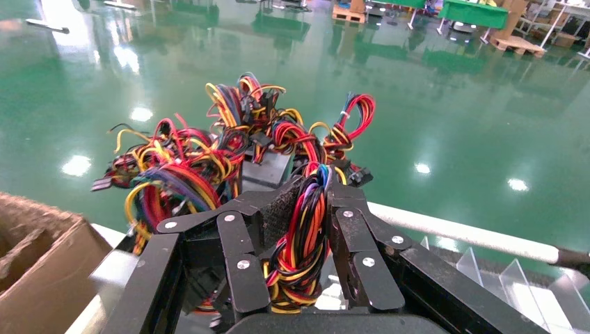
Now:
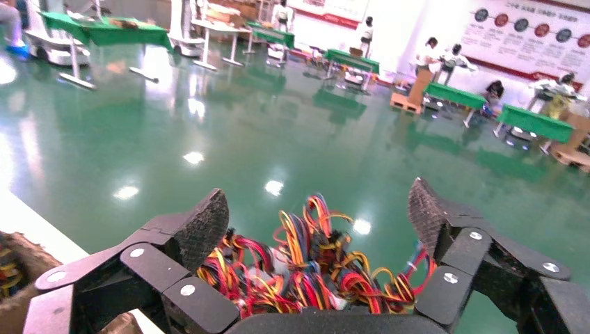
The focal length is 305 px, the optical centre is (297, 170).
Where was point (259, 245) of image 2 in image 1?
[198, 131]
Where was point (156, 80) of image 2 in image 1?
[66, 30]
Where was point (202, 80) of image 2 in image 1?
[123, 23]
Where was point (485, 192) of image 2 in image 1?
[433, 90]
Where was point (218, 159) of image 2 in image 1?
[167, 108]
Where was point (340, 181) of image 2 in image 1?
[295, 104]
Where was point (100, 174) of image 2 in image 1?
[35, 143]
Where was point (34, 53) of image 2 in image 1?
out of view
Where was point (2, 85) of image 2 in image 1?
out of view
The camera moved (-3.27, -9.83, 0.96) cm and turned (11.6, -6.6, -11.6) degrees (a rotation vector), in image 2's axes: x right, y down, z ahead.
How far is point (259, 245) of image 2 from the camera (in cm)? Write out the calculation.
Same point in image 1: (198, 131)
Lens distortion: small
Corrected for the turn = (198, 131) rotated by (-11.6, 6.6, 11.6) degrees = (240, 178)
Disparity in y = 178 - 245 = -67 px
Pixels from centre = 178 - 170 = 8 px
Depth = (focal length × move down - pixels from centre × move ahead) / disparity = (305 × (-9.83) - 8 × 0.96) / (-67) = (-2998.15 - 7.68) / (-67) = -3005.83 / (-67) = 44.9 cm
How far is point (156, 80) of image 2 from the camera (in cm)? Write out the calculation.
Same point in image 1: (66, 30)
Lens distortion: small
Corrected for the turn = (66, 30) rotated by (-11.6, 6.6, 11.6) degrees = (153, 72)
Disparity in y = 72 - 80 = -8 px, too small to triangulate
Depth ≈ 403.1 cm
